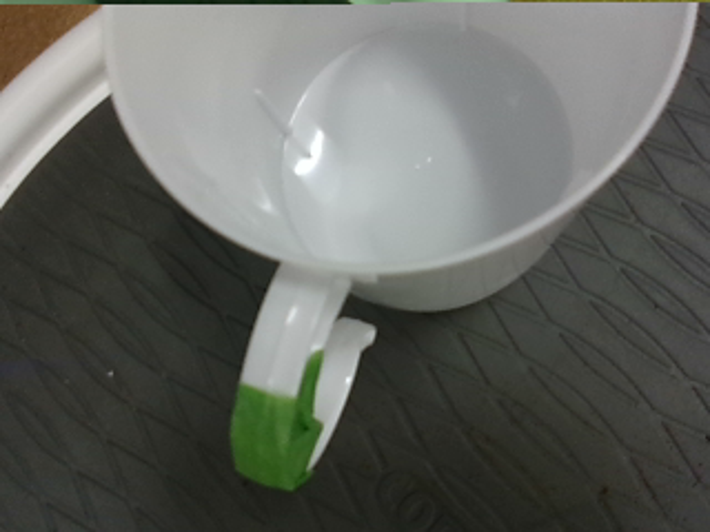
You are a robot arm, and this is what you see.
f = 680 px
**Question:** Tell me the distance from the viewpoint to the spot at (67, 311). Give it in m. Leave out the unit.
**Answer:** 0.169

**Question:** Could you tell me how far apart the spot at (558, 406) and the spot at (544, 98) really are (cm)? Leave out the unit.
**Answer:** 6.6

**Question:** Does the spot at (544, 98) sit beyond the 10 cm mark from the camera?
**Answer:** yes

